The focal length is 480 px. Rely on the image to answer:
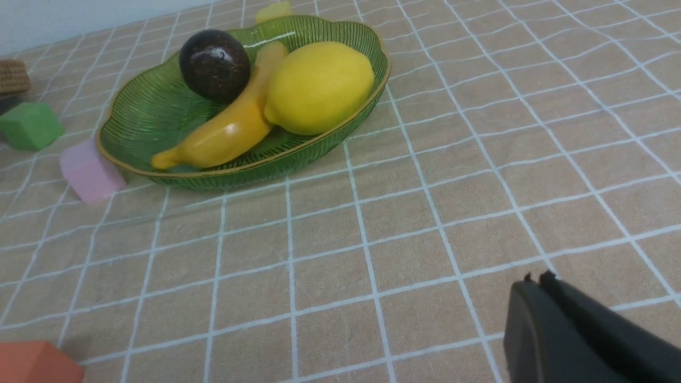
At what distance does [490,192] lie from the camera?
1.041 feet

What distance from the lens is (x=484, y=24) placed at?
0.496 m

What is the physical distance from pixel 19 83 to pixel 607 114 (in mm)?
581

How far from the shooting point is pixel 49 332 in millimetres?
303

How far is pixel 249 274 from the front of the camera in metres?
0.306

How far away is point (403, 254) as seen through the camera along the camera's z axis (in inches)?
11.56

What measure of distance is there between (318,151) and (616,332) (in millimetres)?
281

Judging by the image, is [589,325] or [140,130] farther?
[140,130]

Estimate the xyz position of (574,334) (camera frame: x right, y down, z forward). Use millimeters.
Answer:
(40, 24, 86)

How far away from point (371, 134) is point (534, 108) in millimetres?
128

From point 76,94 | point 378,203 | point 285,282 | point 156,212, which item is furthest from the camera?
point 76,94

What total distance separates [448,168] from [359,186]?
6.4 cm

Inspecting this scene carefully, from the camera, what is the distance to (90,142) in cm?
39.7

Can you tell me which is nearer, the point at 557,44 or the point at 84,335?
the point at 84,335

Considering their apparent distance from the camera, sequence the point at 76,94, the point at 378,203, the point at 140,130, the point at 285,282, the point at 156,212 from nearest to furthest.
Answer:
the point at 285,282
the point at 378,203
the point at 156,212
the point at 140,130
the point at 76,94

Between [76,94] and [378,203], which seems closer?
[378,203]

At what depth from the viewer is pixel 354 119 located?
0.356m

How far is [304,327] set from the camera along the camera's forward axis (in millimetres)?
269

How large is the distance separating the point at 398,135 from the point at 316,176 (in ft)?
0.245

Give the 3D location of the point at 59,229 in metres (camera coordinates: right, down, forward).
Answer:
(-0.228, 0.023, 0.379)

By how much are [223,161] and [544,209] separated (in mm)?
237

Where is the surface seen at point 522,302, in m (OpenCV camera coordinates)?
(0.035, 0.021, 0.098)

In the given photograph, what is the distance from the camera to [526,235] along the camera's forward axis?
0.936 feet
